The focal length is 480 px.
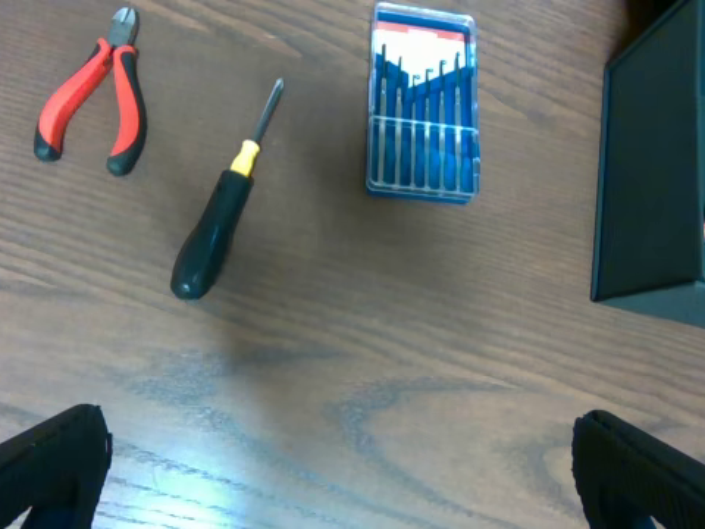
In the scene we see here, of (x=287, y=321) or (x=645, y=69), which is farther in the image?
(x=645, y=69)

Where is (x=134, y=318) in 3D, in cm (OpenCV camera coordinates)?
(-12.0, 2.9, 25.8)

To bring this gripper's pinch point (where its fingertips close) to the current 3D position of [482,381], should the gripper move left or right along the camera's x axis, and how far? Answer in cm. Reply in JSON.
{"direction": "right", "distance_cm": 8.0}

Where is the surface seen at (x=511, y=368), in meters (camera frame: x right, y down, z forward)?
(0.096, 0.063, 0.290)

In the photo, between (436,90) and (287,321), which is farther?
(436,90)

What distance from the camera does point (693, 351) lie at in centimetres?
31.4

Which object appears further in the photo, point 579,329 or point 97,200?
point 579,329

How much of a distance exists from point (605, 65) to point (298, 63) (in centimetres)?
22.8

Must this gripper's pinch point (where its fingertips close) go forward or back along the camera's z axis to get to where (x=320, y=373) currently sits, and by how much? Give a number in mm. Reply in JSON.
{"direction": "forward", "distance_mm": 174}

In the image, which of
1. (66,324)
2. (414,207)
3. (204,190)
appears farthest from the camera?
(414,207)

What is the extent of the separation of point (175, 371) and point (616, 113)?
13.10 inches

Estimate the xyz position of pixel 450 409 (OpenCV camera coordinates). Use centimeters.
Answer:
(5.7, 8.4, 27.8)

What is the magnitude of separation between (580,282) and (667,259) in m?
0.06

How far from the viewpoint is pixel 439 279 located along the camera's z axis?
11.58 inches

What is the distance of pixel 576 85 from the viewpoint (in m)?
0.35

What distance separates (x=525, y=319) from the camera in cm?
29.8

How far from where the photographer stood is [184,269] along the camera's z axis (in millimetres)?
255

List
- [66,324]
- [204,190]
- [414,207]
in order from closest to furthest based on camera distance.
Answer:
1. [66,324]
2. [204,190]
3. [414,207]

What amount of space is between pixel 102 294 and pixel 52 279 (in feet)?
0.09

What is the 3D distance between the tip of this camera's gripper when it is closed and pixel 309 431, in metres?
0.18

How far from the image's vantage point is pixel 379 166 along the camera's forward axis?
0.962ft

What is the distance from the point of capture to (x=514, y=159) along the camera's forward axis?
0.32m

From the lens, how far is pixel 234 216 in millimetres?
271

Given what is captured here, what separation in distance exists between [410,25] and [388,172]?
11.2 centimetres

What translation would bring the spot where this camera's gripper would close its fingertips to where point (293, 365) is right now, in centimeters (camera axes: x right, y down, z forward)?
(-3.1, 2.3, 17.3)

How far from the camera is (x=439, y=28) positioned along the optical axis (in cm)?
32.7

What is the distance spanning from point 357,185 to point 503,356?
0.14m
